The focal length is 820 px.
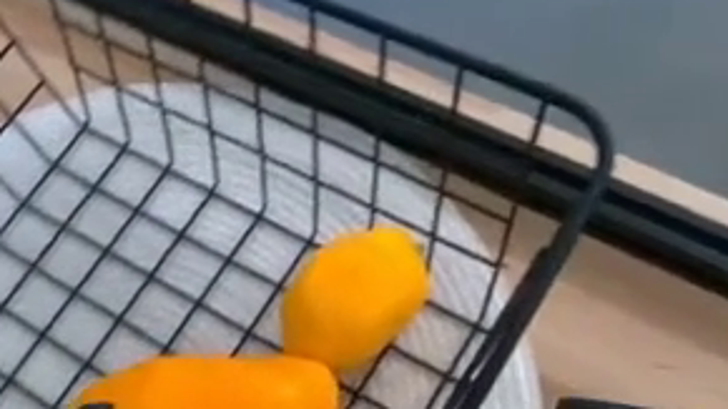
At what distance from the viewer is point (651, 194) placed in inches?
14.38

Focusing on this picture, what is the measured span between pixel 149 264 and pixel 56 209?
0.210ft

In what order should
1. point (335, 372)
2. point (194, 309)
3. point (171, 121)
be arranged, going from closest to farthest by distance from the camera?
1. point (335, 372)
2. point (194, 309)
3. point (171, 121)

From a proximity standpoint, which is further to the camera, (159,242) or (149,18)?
(149,18)

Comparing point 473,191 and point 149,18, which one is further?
point 149,18

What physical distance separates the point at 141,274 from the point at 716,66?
4.152 ft

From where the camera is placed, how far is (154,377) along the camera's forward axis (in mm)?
294

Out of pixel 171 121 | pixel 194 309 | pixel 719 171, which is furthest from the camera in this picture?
pixel 719 171

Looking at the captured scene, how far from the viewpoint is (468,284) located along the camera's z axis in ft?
1.200

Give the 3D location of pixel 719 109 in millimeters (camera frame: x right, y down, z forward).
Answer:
(555, -145, 1386)

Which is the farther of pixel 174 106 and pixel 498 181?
pixel 174 106

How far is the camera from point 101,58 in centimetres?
45.5

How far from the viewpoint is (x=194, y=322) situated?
366 mm

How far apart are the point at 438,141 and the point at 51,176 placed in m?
0.200

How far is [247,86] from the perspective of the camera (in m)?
0.435

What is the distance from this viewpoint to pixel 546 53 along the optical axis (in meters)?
1.468

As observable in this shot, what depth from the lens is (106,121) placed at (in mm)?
431

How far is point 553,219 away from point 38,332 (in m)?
0.245

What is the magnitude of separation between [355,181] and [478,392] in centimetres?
19.6

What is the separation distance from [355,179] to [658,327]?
0.149 m

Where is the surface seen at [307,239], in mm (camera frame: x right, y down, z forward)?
(-27, 17, 383)

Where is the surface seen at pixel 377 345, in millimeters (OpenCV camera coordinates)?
(5, 57, 329)

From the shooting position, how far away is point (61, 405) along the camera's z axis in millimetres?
351
